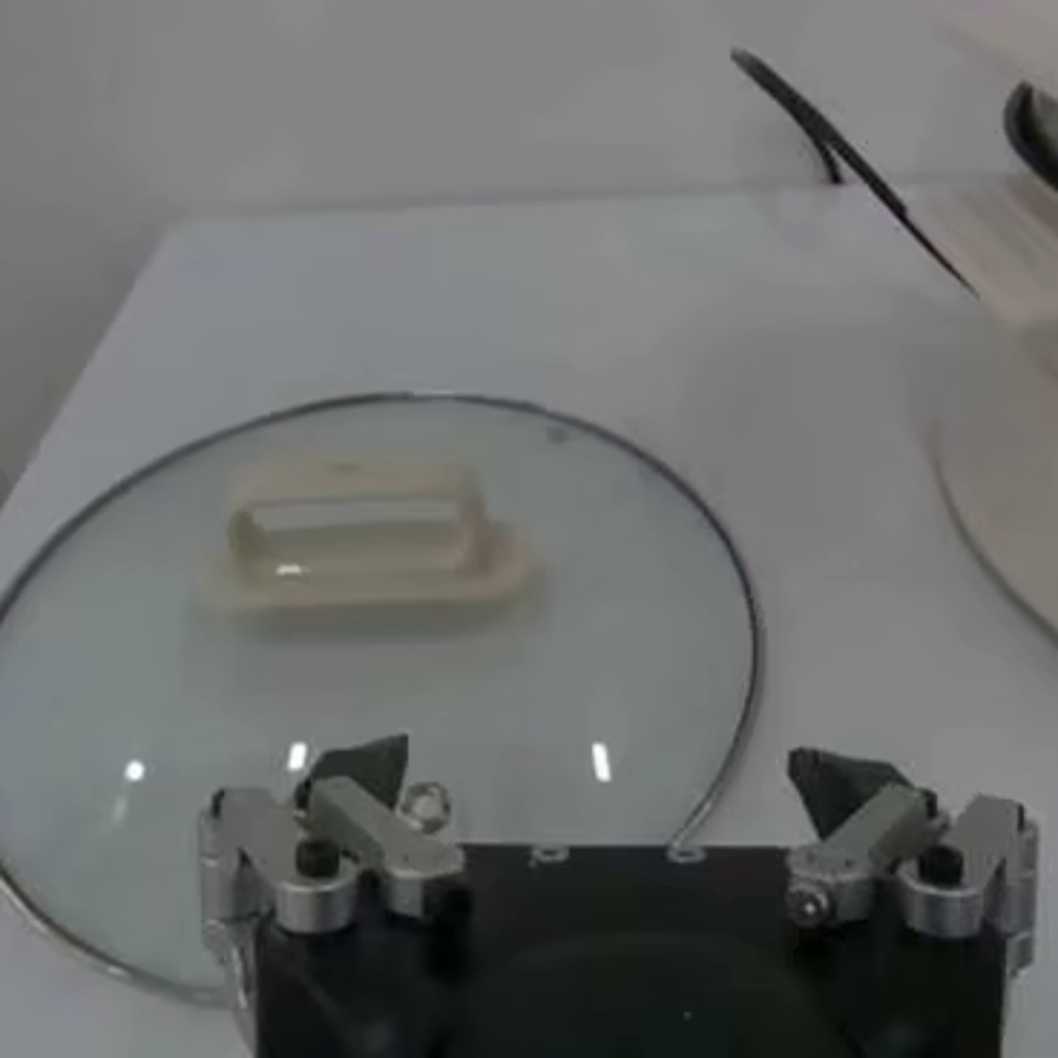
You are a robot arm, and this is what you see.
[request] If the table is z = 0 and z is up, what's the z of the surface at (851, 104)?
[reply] roughly 4.4cm
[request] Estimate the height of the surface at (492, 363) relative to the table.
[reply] roughly 0.0cm
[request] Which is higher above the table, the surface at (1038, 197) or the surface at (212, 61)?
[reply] the surface at (1038, 197)
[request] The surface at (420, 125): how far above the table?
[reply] roughly 4.7cm
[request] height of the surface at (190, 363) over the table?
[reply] roughly 0.0cm
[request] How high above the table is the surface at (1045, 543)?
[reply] roughly 3.5cm
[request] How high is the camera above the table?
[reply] roughly 25.2cm
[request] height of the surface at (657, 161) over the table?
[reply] roughly 1.6cm
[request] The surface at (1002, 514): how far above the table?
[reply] roughly 3.0cm
